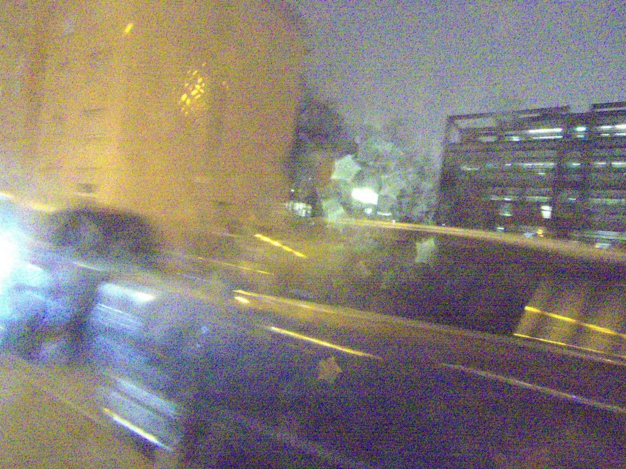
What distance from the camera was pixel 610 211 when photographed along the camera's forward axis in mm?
36175

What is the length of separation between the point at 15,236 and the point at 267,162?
22091mm

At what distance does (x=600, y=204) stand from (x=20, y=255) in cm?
4474

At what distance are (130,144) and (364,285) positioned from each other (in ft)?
61.2

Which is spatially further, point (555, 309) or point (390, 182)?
point (390, 182)

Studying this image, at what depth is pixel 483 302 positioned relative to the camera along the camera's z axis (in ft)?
5.57

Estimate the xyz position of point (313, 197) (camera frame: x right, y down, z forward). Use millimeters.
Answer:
(42, -2694, 29479)

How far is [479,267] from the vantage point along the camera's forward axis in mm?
1767

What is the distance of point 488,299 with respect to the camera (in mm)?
1723

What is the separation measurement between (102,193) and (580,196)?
136 ft

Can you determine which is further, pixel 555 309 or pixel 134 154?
pixel 134 154

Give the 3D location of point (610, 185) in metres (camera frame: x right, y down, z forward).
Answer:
(28.04, -4.43, 36.31)

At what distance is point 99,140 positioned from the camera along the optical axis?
18.5m

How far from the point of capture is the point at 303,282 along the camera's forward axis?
7.04 ft

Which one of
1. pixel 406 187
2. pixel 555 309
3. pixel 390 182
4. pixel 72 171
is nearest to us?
pixel 555 309

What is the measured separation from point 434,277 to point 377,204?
43.6 meters

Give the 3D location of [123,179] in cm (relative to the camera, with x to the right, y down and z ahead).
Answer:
(-866, -241, 1776)

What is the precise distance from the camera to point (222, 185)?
22.6 metres

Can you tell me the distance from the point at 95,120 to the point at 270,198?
35.6 ft

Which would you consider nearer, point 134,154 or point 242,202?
point 134,154

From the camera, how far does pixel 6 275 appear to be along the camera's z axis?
12.7 ft

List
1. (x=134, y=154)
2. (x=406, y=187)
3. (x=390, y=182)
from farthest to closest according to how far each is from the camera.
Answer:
1. (x=390, y=182)
2. (x=406, y=187)
3. (x=134, y=154)

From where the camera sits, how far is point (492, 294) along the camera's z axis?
5.44ft
